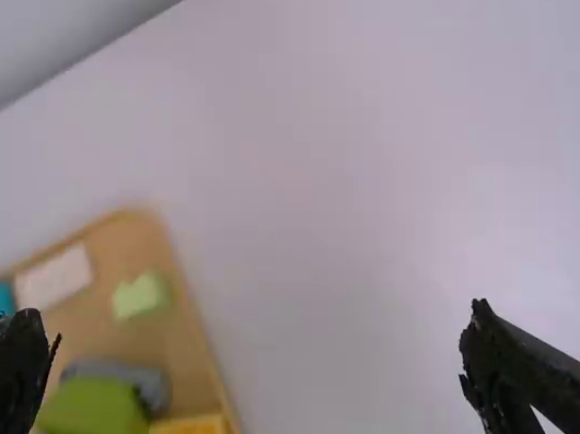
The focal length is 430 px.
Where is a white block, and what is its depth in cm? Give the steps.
Location: (55, 280)
Endpoints: (16, 300), (89, 262)
Span in pixels = sqrt((89 - 16)^2 + (300 - 262)^2) = 82 px
True span ≈ 6.9 cm
Distance from the camera = focal length * true span / span in pixels = 430 * 6.9 / 82 = 36.2 cm
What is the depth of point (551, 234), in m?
0.263
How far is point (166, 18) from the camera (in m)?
0.381
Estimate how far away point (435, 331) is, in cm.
26.8
